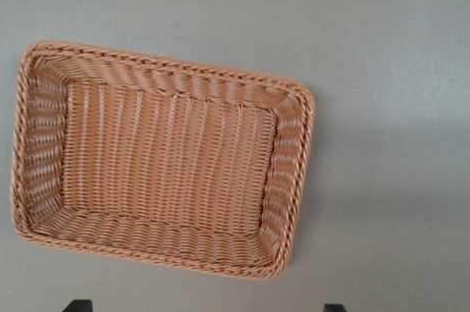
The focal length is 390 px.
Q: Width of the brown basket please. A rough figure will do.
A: Around 25 cm across.
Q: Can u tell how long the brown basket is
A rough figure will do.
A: It measures roughly 35 cm.
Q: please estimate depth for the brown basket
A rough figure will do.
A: 52 cm or so.
